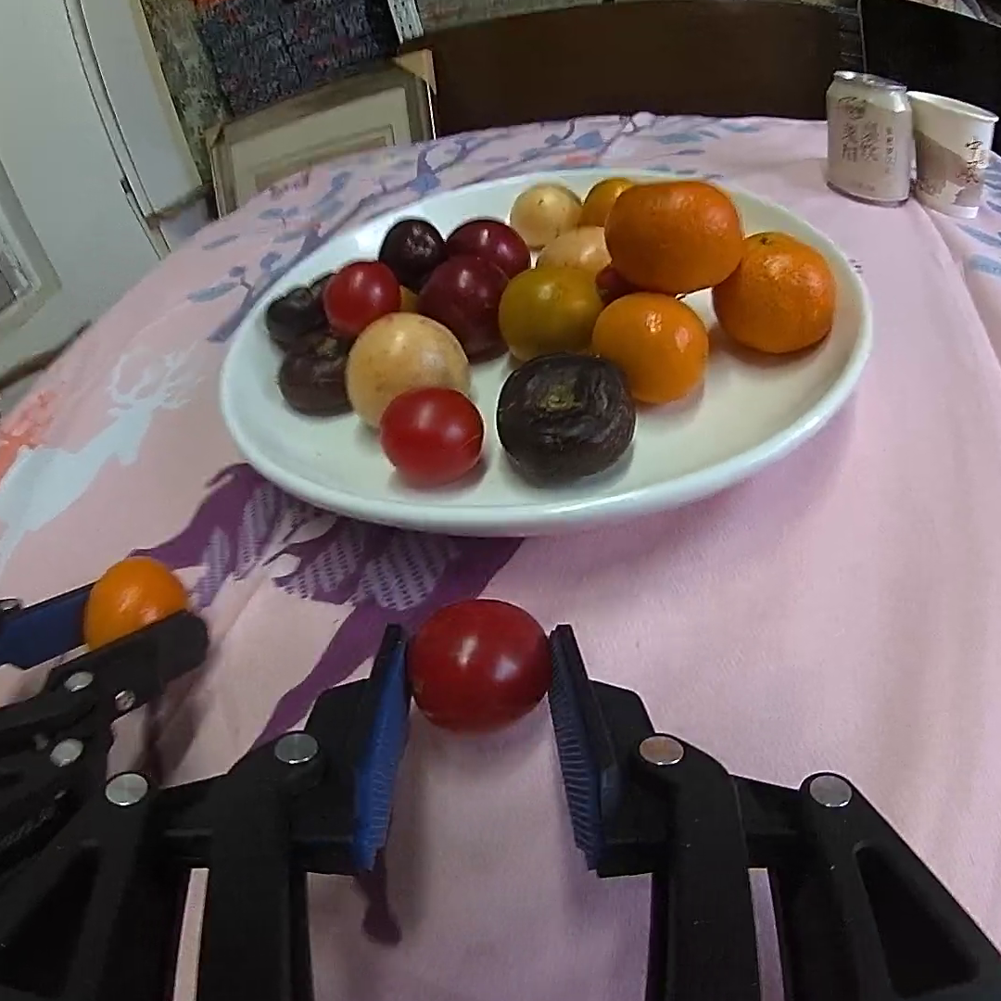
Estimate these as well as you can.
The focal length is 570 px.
To put the red tomato @ [479, 658] where the white plate @ [753, 411] is, should it go right or left in the photo? Answer: Right.
Taking the small orange @ [650, 335] as the reference, is the red tomato @ [479, 658] farther or closer from the camera's point of view? Answer: Closer.
Would a robot that picked up the red tomato @ [479, 658] and carried it to the white plate @ [753, 411] need to move it farther from the camera or closer to the camera? Answer: Farther.
Does the red tomato @ [479, 658] span more than 1.8cm in width? (yes/no) Answer: Yes.
Toward which side of the frame must the red tomato @ [479, 658] be moved to get to the small orange @ [650, 335]? Say left or right. Answer: Right.
The white plate @ [753, 411] remains still. In the picture, must the red tomato @ [479, 658] travel down or up to get to it? Answer: Up.
The small orange @ [650, 335] is the goal: which vertical direction on screen gets the red tomato @ [479, 658] there? Answer: Up.
